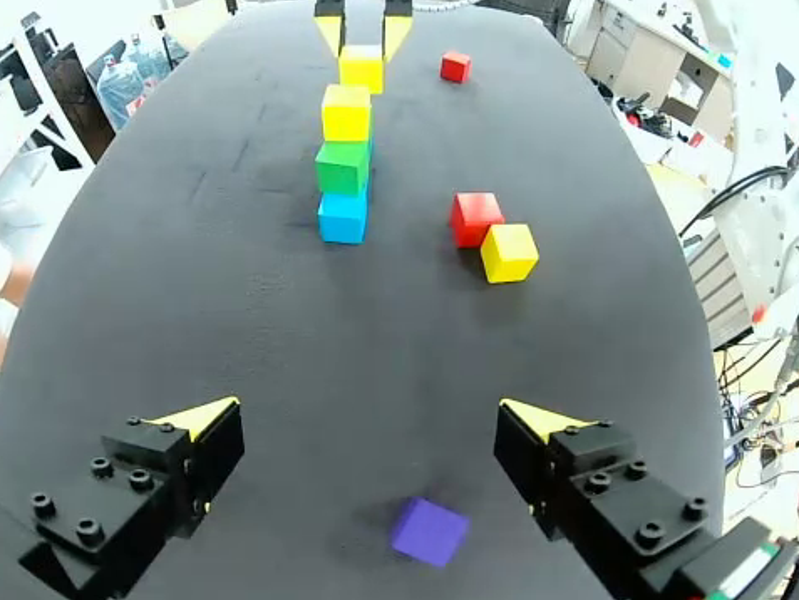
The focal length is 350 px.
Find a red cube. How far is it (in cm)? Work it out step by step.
Position in the image: (476, 210)
Edge pixels: (477, 193), (477, 247)
Size in pixels = 247 − 193 = 54 px
Real size ≈ 4.0 cm
Distance = focal length × real size ÷ size in pixels = 350 × 4.0 ÷ 54 = 25.9 cm
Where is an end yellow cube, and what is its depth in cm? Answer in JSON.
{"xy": [360, 62], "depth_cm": 22.4}
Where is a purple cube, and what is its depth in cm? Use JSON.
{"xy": [427, 535], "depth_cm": 13.8}
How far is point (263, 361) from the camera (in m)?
0.217
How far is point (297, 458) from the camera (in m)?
0.185
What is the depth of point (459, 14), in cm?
55.3
